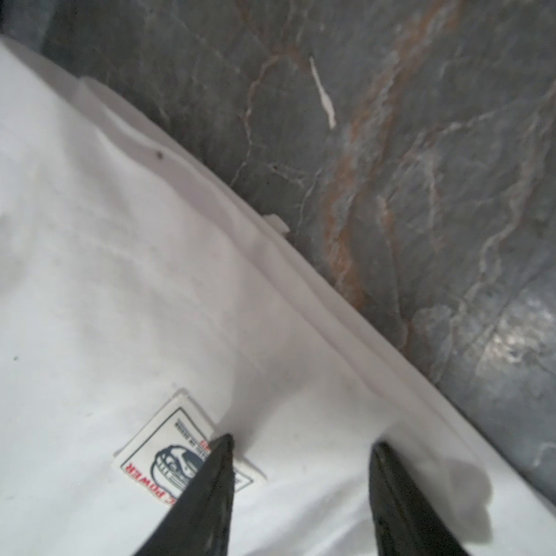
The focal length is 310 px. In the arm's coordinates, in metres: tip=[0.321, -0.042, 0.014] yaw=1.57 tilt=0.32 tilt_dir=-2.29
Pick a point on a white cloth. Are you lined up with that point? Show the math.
White cloth: pixel (92, 240)
Spot straight below the gripper: (312, 456)
Gap right in the picture ≈ -0.059 m
Gap up in the picture ≈ 0.061 m
Picture right, in the arm's axes = (cos(yaw), sin(yaw)) = (cos(1.57), sin(1.57)) = (0.001, 1.000)
Picture up, in the arm's axes = (-sin(yaw), cos(yaw)) = (-1.000, 0.001)
Move = gap right × picture right + gap up × picture up = -0.059 × (0.001, 1.000) + 0.061 × (-1.000, 0.001) = (-0.061, -0.059) m
Target = tip + move = (0.321, -0.042) + (-0.061, -0.059) = (0.260, -0.101) m
Distance to move = √((-0.061)² + (-0.059)²) = 0.085 m
Lined up (within 0.02 m)? 0.085 ≥ 0.02, so no
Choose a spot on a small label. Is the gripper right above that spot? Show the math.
Small label: pixel (166, 452)
Spot straight below the gripper: (312, 456)
Gap right in the picture ≈ -0.047 m
Gap up in the picture ≈ -0.004 m
Picture right, in the arm's axes = (cos(yaw), sin(yaw)) = (cos(1.57), sin(1.57)) = (0.001, 1.000)
Picture up, in the arm's axes = (-sin(yaw), cos(yaw)) = (-1.000, 0.001)
Move = gap right × picture right + gap up × picture up = -0.047 × (0.001, 1.000) + (-0.004) × (-1.000, 0.001) = (0.004, -0.047) m
Target = tip + move = (0.321, -0.042) + (0.004, -0.047) = (0.325, -0.089) m
Distance to move = √(0.004² + (-0.047)²) = 0.047 m
Lined up (within 0.02 m)? 0.047 ≥ 0.02, so no
